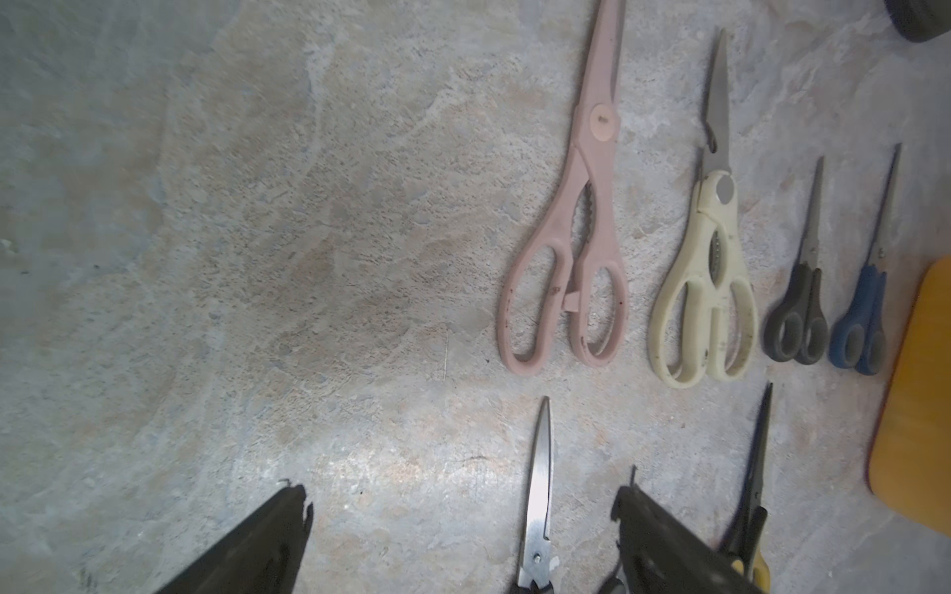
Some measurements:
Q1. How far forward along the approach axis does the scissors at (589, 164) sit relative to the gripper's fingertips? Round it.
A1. 0.12 m more.

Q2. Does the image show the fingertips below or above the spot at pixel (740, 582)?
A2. In the image, the fingertips are above the spot at pixel (740, 582).

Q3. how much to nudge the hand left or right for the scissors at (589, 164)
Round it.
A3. I'd say 0.06 m to the right.

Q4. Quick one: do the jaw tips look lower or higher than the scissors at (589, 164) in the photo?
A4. In the photo, the jaw tips appear lower than the scissors at (589, 164).

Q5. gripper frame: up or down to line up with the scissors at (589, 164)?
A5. It's up in the gripper's frame.

